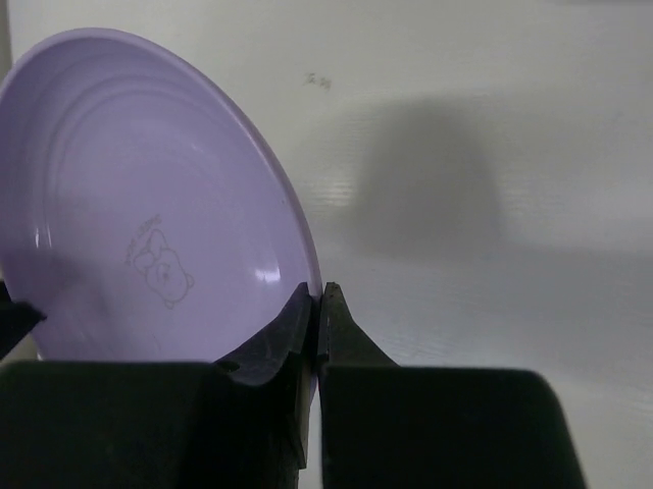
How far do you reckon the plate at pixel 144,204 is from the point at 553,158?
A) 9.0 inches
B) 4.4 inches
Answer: A
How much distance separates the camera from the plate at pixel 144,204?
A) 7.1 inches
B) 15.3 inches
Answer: A
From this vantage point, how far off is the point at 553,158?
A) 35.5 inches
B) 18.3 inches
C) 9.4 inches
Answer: C
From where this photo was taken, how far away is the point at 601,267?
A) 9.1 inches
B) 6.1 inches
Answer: A
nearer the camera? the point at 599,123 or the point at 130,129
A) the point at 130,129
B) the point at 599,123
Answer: A
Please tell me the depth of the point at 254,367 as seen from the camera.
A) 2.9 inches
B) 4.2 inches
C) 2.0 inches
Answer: A
